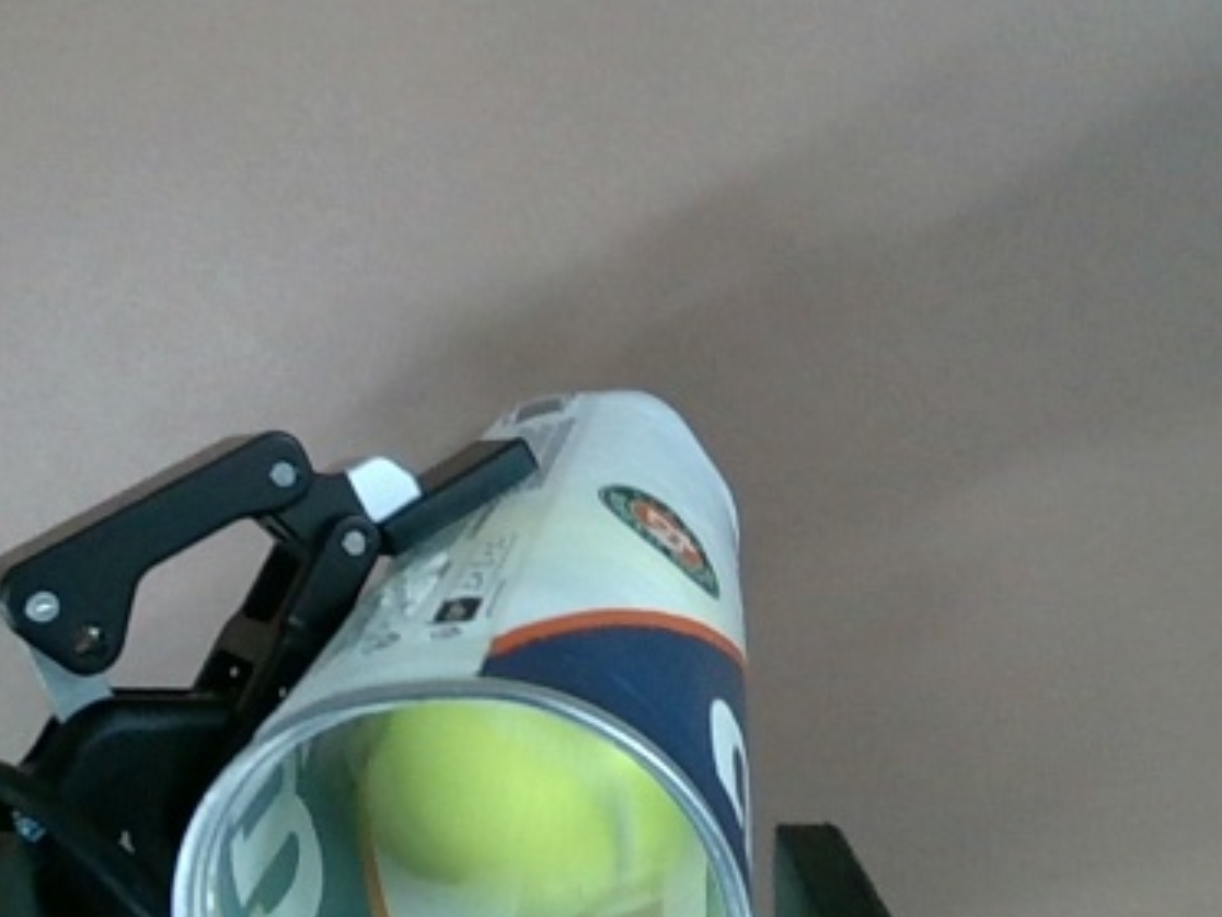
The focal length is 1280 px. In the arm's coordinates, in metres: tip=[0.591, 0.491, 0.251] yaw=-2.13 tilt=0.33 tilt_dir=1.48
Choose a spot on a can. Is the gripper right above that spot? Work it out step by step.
Can: at (464, 879)
Spot straight below the gripper: (502, 690)
Gap right in the picture ≈ -0.003 m
Gap up in the picture ≈ -0.030 m
Picture right, in the arm's axes = (cos(yaw), sin(yaw)) = (cos(-2.13), sin(-2.13)) = (-0.531, -0.848)
Picture up, in the arm's axes = (-sin(yaw), cos(yaw)) = (0.848, -0.531)
Move = gap right × picture right + gap up × picture up = -0.003 × (-0.531, -0.848) + (-0.030) × (0.848, -0.531) = (-0.024, 0.018) m
New position = tip + move = (0.591, 0.491) + (-0.024, 0.018) = (0.567, 0.509) m
Distance to move = √((-0.024)² + 0.018²) = 0.030 m
Lined up (within 0.02 m)? 0.030 ≥ 0.02, so no
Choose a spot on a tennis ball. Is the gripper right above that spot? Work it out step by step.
Tennis ball: at (477, 793)
Spot straight below the gripper: (502, 690)
Gap right in the picture ≈ -0.003 m
Gap up in the picture ≈ -0.017 m
Picture right, in the arm's axes = (cos(yaw), sin(yaw)) = (cos(-2.13), sin(-2.13)) = (-0.531, -0.848)
Picture up, in the arm's axes = (-sin(yaw), cos(yaw)) = (0.848, -0.531)
Move = gap right × picture right + gap up × picture up = -0.003 × (-0.531, -0.848) + (-0.017) × (0.848, -0.531) = (-0.013, 0.012) m
New position = tip + move = (0.591, 0.491) + (-0.013, 0.012) = (0.578, 0.503) m
Distance to move = √((-0.013)² + 0.012²) = 0.018 m
Lined up (within 0.02 m)? 0.018 < 0.02, so yes
